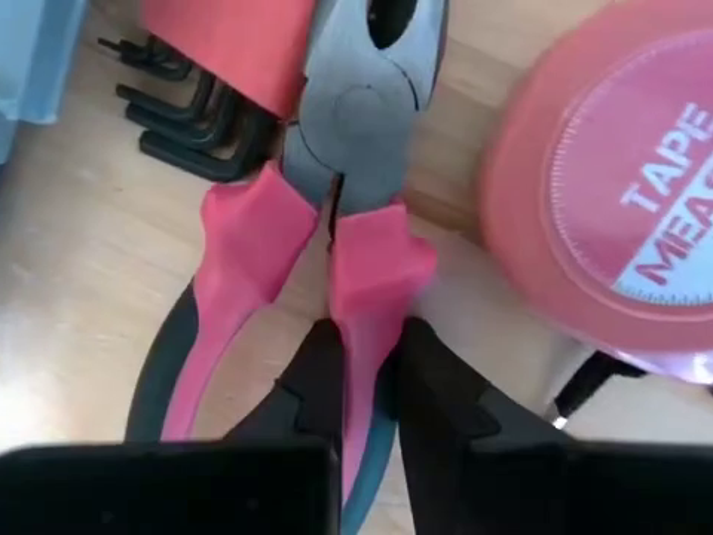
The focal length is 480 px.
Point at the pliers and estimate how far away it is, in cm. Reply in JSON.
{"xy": [375, 57], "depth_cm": 8.1}
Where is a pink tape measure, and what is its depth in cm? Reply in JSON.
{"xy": [667, 57], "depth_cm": 7.0}
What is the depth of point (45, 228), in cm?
11.3
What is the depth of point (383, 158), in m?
0.09
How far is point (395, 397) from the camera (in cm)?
9.2
